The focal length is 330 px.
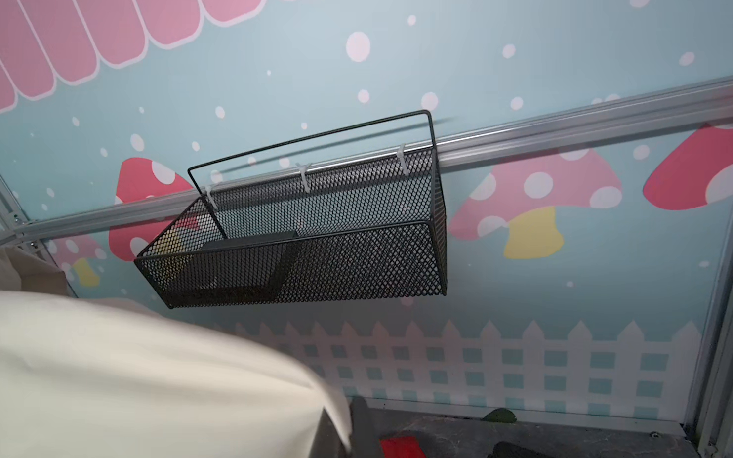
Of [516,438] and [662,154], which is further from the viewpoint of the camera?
[516,438]

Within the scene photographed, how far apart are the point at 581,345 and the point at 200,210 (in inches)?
24.21

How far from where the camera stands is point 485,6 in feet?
1.239

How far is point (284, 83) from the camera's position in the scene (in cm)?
46.2

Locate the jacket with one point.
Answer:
(88, 410)

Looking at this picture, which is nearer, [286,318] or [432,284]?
[432,284]

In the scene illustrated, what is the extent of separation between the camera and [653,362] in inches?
19.72

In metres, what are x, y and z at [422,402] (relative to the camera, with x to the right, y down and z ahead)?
(0.106, 0.314, 0.644)

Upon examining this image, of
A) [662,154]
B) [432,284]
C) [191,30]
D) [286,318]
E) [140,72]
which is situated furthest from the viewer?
[286,318]

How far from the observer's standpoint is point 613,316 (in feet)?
1.599

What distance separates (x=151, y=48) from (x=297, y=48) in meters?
0.232

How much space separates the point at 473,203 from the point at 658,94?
0.210m

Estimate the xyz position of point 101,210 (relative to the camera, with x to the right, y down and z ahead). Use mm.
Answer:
(-490, -31, 586)

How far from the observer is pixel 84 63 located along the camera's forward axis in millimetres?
512

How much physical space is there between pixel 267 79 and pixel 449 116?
0.255 meters

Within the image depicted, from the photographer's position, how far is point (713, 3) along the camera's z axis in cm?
33.5

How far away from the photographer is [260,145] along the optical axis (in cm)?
50.9

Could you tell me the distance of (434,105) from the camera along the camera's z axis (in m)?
0.430
